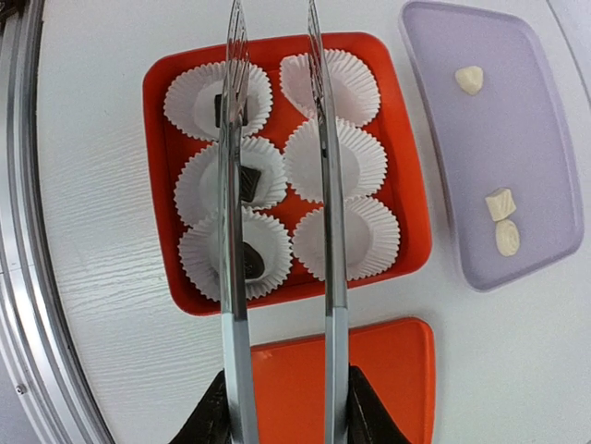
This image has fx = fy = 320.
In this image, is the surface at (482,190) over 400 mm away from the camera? no
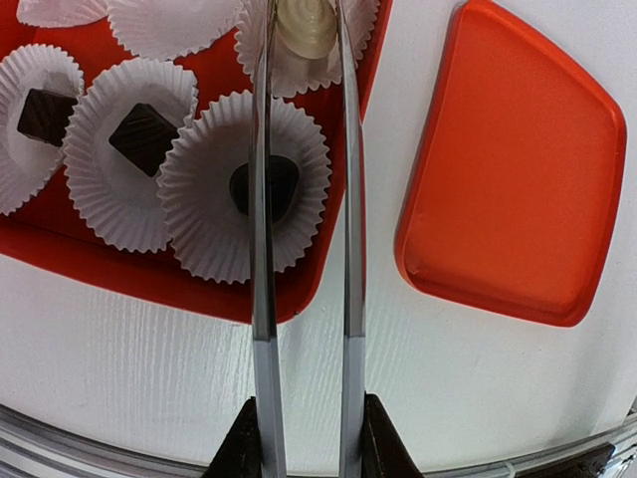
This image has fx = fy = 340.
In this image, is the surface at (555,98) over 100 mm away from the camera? yes
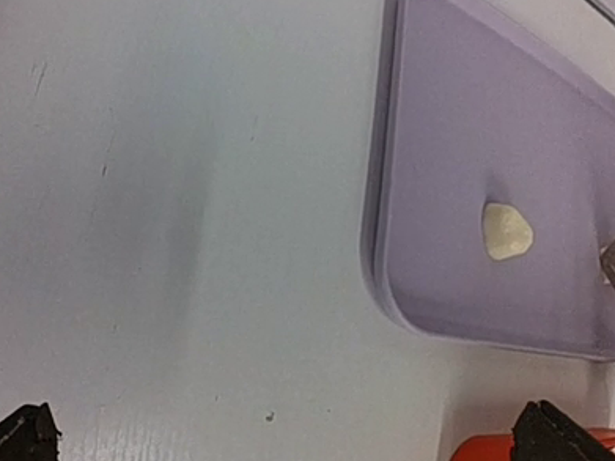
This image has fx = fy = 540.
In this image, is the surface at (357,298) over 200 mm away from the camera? yes
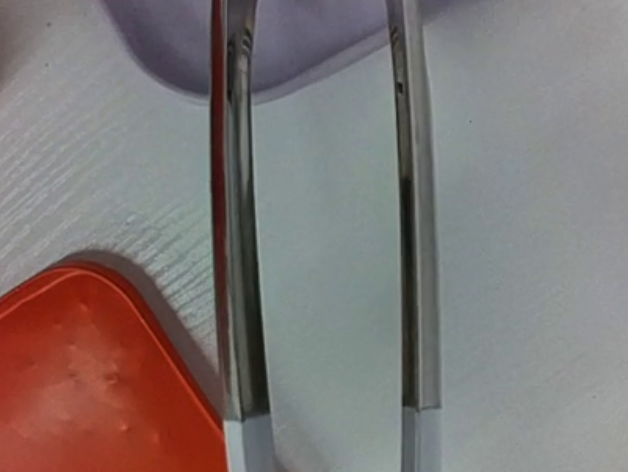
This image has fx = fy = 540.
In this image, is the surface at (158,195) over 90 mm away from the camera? yes
